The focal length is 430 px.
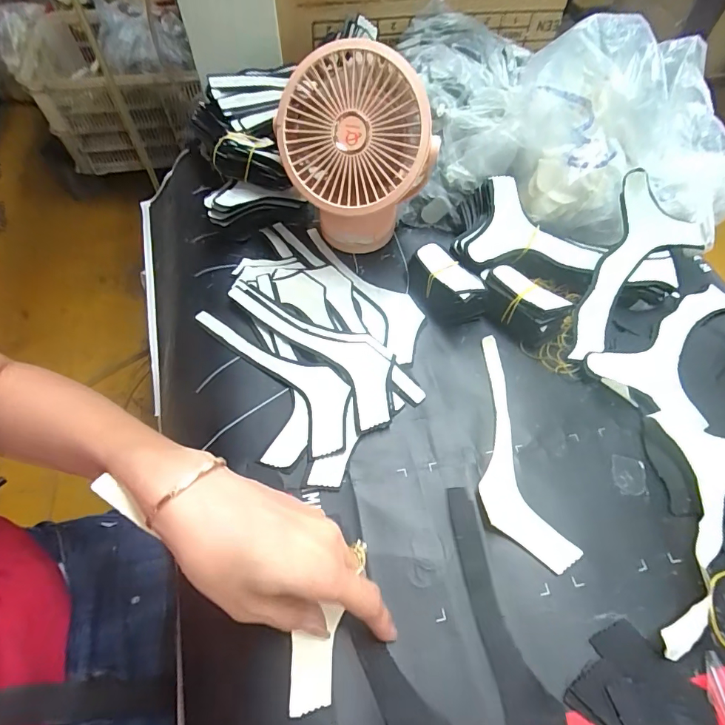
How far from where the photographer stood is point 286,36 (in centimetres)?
55.4

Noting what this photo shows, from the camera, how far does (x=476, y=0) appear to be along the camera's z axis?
48.5 cm

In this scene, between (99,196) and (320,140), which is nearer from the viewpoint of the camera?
(320,140)

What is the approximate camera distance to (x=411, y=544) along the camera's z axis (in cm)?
29.8

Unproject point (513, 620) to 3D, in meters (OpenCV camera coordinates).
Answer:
(0.097, 0.165, 0.276)

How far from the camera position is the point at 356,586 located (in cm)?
23.7

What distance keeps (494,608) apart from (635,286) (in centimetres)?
29.7

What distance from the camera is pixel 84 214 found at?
1.422m

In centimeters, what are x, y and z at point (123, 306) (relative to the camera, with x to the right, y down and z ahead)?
(-77.5, -18.0, 139.7)

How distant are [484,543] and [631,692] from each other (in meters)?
0.109

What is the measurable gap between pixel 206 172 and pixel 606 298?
450mm

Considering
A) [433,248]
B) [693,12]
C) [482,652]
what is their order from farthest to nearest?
1. [693,12]
2. [433,248]
3. [482,652]

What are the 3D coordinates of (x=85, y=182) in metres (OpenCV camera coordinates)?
(-0.901, -0.585, 1.401)

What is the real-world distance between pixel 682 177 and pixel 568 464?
0.295m

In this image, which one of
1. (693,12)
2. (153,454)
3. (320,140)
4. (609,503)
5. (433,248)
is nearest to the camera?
(153,454)

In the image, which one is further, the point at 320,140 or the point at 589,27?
the point at 589,27

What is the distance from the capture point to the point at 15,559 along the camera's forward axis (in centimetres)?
35.0

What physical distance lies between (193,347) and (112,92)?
1179 mm

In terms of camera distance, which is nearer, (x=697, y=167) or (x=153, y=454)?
(x=153, y=454)

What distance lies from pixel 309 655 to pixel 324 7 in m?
0.594

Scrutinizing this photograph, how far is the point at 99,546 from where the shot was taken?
392 millimetres

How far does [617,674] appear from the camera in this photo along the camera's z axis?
25.7cm

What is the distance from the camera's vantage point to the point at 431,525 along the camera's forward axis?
305mm
